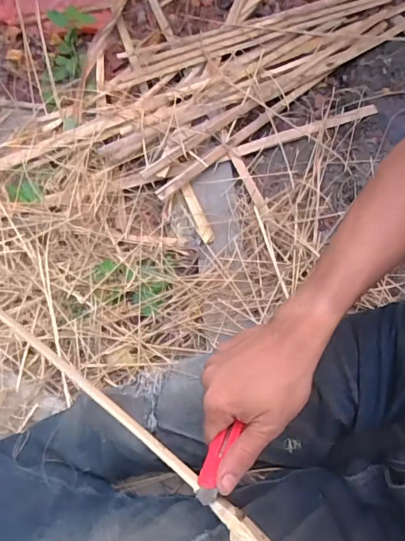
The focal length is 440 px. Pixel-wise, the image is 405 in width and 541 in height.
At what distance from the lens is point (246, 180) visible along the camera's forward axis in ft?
3.042

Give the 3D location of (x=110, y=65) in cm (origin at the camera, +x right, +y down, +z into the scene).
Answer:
(-22.4, -51.4, 115.7)

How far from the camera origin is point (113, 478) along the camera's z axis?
621 mm

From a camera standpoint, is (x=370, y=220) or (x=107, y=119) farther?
(x=107, y=119)

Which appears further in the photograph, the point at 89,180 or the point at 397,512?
the point at 89,180

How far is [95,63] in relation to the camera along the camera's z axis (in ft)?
3.602

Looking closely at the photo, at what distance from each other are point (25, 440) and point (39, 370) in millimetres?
189

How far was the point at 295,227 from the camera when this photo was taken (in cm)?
86.6

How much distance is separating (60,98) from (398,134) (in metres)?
0.779

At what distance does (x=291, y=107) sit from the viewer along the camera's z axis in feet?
3.283

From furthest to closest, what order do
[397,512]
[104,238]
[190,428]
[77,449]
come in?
1. [104,238]
2. [77,449]
3. [190,428]
4. [397,512]

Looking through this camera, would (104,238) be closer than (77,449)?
No

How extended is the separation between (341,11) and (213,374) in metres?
1.059

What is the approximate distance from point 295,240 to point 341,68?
477 millimetres

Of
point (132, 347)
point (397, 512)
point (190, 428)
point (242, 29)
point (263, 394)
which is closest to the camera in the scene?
point (263, 394)

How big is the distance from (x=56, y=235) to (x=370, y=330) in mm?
669

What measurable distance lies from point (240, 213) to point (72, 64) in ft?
1.976

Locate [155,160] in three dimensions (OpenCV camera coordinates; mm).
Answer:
(-93, -229, 948)

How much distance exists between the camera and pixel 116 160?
975 mm

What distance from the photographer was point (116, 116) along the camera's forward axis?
1009mm

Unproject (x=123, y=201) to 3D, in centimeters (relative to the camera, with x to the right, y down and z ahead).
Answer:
(-16.2, -14.6, 97.6)

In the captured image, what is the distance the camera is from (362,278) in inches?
14.96

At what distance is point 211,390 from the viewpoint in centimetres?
36.9
